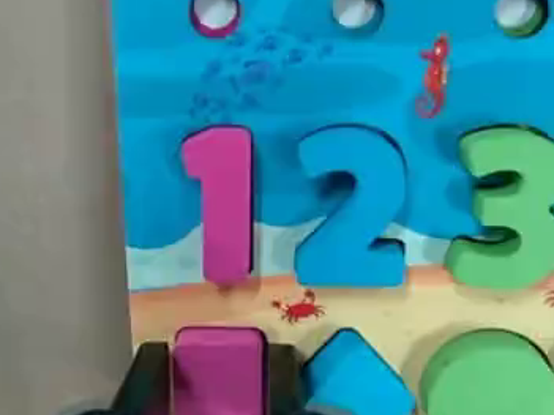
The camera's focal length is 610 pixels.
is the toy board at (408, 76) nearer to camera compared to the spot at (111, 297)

yes

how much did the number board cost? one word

Unknown

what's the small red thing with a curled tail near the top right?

It's a picture of a seahorse printed on the board.

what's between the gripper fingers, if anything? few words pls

a magenta, square-looking block

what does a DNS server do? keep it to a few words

turns domain names into IP addresses

